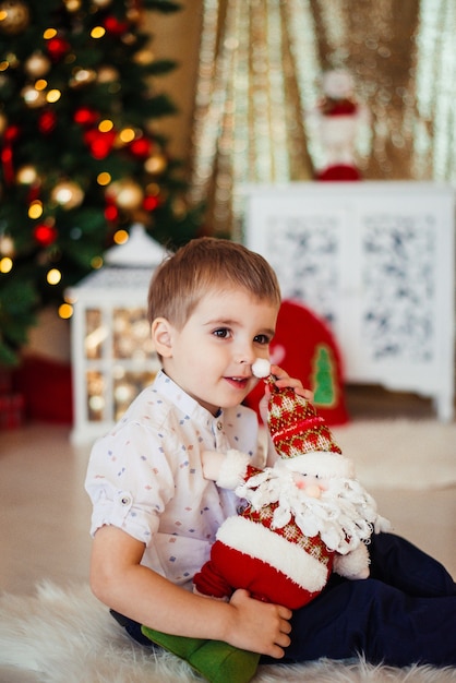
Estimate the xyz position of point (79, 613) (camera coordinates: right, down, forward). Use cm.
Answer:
(-19, 34, 103)

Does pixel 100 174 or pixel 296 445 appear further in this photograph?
pixel 100 174

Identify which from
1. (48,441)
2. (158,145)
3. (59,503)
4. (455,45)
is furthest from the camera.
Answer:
(455,45)

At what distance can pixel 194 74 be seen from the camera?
3064mm

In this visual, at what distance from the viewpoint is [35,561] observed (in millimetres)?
1270

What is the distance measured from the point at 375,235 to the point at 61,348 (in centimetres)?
106

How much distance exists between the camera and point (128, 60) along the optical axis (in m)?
2.41

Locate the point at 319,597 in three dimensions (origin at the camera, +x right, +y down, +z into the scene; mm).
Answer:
(103, 290, 922)

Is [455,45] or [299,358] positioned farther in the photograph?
[455,45]

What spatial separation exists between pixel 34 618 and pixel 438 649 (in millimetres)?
486

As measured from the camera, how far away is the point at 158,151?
2566 mm

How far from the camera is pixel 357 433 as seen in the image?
6.89ft

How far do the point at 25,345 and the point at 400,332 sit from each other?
1.05m

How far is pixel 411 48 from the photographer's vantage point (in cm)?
304

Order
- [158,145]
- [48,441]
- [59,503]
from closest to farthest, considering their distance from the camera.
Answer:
1. [59,503]
2. [48,441]
3. [158,145]

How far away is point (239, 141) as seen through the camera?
3076 millimetres

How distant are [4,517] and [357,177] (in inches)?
58.8

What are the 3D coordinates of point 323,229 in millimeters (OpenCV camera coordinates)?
(277, -324, 2355)

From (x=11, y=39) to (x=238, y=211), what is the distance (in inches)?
49.8

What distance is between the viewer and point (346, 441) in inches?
79.2

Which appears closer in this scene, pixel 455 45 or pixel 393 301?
pixel 393 301

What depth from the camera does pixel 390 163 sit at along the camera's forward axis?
10.1 ft

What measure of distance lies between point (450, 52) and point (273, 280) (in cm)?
244
